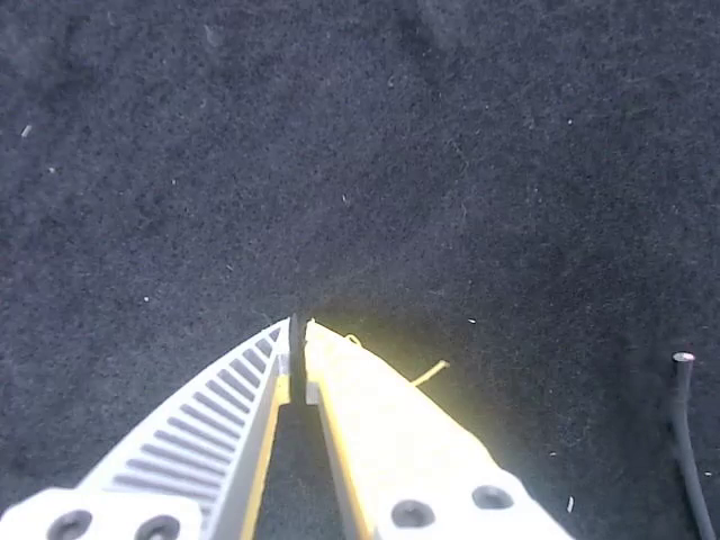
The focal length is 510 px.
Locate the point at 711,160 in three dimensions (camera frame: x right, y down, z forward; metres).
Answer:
(0.101, -0.028, 0.142)

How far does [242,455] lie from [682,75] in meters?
0.147

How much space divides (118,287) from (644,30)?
0.502 feet

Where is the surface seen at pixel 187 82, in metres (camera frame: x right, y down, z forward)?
(-0.039, -0.045, 0.127)

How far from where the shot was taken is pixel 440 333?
139 mm

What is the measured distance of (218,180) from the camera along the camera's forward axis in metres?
0.129

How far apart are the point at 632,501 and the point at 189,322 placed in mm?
135

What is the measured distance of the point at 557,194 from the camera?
138 millimetres

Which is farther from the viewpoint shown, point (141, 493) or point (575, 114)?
point (575, 114)

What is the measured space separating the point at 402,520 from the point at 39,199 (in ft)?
0.368

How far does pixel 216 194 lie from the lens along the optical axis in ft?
0.425

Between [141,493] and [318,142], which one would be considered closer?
[141,493]

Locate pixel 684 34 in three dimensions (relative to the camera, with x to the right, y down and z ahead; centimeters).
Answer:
(9.1, -6.2, 13.8)

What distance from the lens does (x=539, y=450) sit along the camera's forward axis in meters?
0.144

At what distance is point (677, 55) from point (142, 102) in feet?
0.464

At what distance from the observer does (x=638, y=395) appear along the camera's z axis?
0.146 m

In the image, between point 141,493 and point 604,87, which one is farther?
point 604,87

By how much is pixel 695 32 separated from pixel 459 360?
0.361ft

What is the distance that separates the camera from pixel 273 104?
5.08 inches

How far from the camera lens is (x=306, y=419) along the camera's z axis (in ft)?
0.445

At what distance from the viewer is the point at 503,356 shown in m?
0.141
